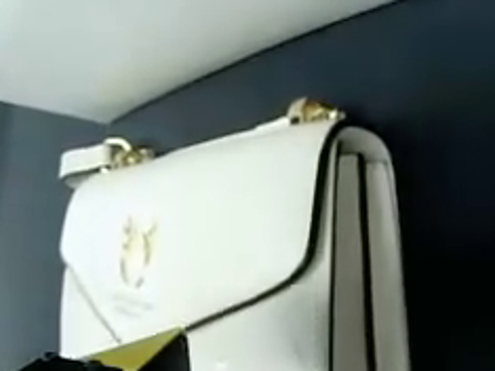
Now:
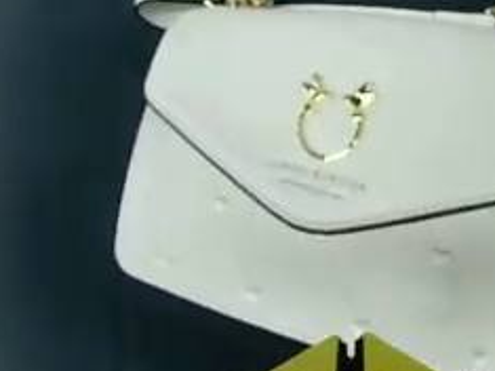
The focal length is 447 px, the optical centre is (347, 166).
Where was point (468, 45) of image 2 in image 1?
[214, 162]
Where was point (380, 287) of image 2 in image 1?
out of view
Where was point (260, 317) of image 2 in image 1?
out of view
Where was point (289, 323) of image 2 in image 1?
out of view
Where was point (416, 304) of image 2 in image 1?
out of view
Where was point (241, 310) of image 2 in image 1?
out of view
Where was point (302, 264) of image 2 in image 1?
out of view
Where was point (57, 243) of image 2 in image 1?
out of view
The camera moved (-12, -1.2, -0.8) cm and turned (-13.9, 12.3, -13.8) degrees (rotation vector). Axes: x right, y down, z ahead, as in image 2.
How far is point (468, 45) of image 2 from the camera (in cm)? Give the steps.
Match in image 1: (214, 162)
Lens distortion: too large to triangulate
Estimated depth ≈ 15.1 cm
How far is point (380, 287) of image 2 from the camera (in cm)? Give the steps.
Match in image 1: out of view, so can't triangulate
Estimated depth ≈ 15.4 cm
